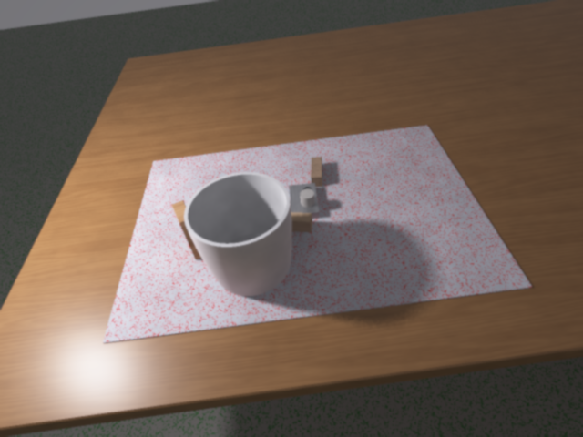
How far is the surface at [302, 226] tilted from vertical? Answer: about 1°
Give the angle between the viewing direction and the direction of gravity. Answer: about 45°
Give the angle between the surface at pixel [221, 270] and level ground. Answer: about 85°
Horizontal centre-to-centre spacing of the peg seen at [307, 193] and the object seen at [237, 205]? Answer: about 14.2 cm
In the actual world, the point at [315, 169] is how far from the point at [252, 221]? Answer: about 16.5 cm
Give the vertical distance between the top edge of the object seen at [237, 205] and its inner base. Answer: about 11.4 cm
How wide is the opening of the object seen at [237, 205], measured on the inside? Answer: about 12.8 cm
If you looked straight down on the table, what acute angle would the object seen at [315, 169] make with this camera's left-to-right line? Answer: about 87°
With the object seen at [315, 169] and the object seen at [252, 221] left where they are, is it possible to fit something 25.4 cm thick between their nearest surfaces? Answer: no
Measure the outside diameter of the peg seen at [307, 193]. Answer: about 2.3 cm
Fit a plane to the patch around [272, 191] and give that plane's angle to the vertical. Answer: about 2°
